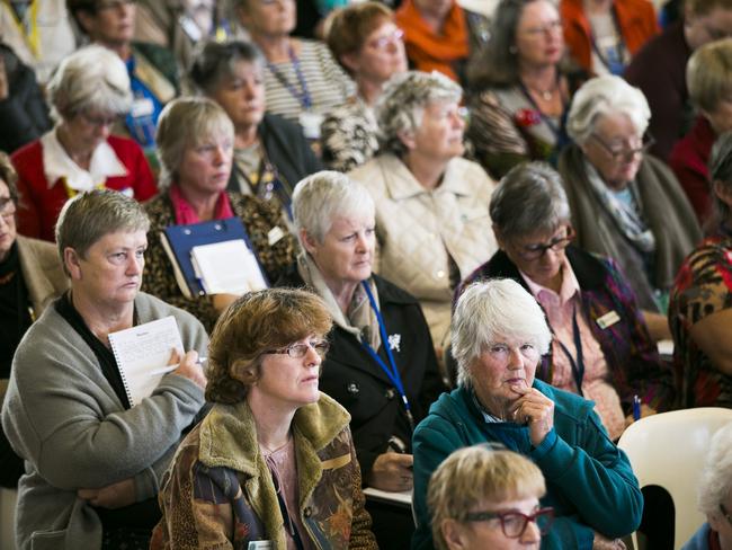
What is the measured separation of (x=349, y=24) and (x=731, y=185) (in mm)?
3809

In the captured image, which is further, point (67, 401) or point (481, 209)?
point (481, 209)

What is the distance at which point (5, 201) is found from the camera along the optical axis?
7.02 metres

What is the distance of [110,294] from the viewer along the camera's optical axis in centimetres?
619

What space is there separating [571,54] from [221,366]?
734 centimetres

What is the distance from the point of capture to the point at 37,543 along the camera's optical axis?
603 centimetres

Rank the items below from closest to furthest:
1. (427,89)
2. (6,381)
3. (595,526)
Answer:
1. (595,526)
2. (6,381)
3. (427,89)

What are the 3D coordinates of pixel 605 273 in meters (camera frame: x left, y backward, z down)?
(-0.75, -7.35, -0.01)

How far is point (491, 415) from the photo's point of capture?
5445mm

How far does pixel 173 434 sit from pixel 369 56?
474 centimetres

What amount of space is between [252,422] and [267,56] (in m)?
6.00

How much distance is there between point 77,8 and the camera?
10875mm

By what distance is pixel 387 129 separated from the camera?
895 cm

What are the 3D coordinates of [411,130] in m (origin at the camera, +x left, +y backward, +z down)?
(-0.17, -8.83, -0.55)

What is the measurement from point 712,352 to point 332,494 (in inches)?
71.8

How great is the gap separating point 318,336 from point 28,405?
37.7 inches

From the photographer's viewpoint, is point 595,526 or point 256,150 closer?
point 595,526

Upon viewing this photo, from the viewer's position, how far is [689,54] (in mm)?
11469

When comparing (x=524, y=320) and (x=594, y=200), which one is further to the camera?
(x=594, y=200)

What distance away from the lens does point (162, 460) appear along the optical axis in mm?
6207

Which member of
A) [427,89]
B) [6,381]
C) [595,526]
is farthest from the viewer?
[427,89]

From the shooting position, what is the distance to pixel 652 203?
31.0ft

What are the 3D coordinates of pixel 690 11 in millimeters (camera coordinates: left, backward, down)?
(-1588, -11430, -1285)
